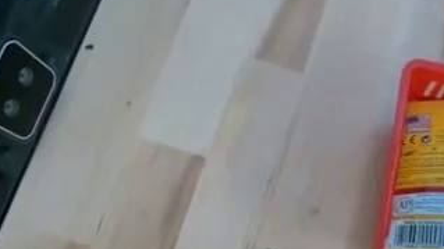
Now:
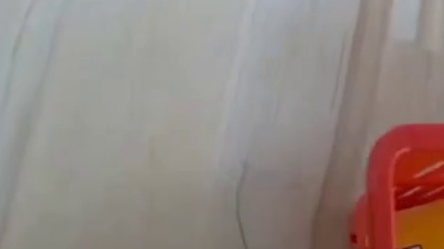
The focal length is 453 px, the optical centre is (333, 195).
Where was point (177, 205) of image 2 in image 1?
[352, 157]
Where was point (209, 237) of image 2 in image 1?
[364, 172]
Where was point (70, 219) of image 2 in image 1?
[310, 158]
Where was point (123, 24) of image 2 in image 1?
[335, 81]
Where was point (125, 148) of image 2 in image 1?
[333, 132]
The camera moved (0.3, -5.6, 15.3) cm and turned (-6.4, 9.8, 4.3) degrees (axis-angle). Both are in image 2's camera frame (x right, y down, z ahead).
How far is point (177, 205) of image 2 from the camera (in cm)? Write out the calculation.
In image 1: (352, 157)
Lens distortion: small
Corrected for the turn = (352, 157) rotated by (6.4, -9.8, -4.3) degrees = (269, 106)
Shift in y = 106 − 205 = -99 px
Pixels from centre = 106 − 195 = -89 px
Depth = (focal length × move down − pixels from centre × move ahead) ÷ shift = (453 × (-5.6) − (-89) × 15.3) ÷ (-99) = (-2536.8 − (-1361.7)) ÷ (-99) = -1175.1 ÷ (-99) = 11.9 cm
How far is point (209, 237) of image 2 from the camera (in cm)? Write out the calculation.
In image 1: (364, 172)
Lens distortion: small
Corrected for the turn = (364, 172) rotated by (6.4, -9.8, -4.3) degrees = (282, 121)
Shift in y = 121 − 237 = -116 px
Pixels from centre = 121 − 195 = -74 px
Depth = (focal length × move down − pixels from centre × move ahead) ÷ shift = (453 × (-5.6) − (-74) × 15.3) ÷ (-116) = (-2536.8 − (-1132.2)) ÷ (-116) = -1404.6 ÷ (-116) = 12.1 cm
